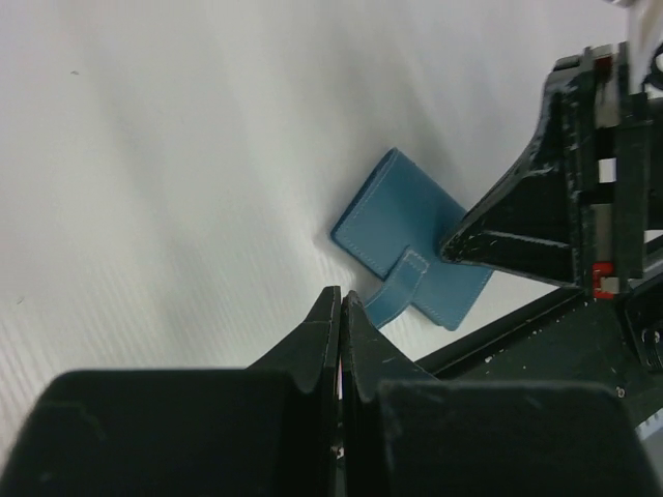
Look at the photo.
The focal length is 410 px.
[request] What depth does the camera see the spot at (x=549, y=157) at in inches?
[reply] 7.0 inches
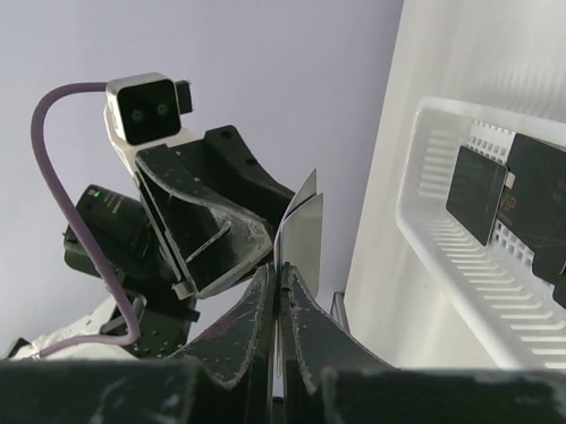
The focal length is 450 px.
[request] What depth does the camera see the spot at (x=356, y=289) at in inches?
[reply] 26.4 inches
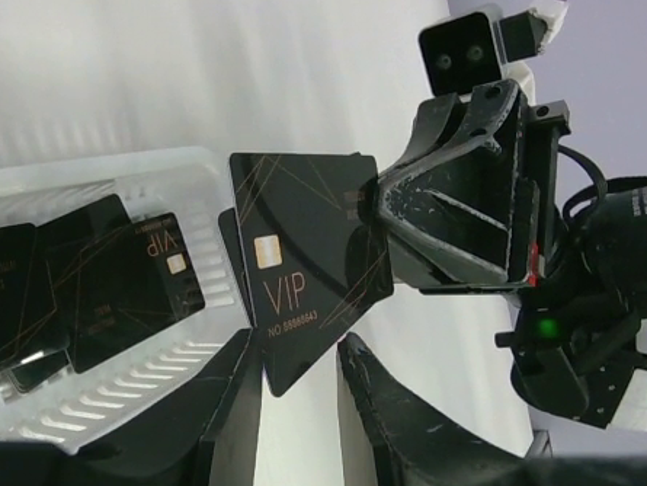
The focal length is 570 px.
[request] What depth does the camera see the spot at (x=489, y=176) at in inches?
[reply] 10.7 inches
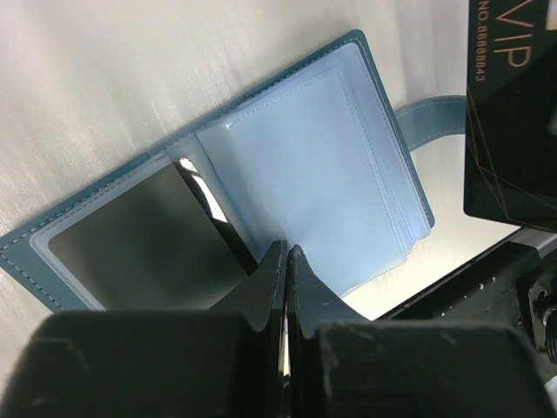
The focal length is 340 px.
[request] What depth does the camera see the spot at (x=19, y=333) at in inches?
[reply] 4.9 inches
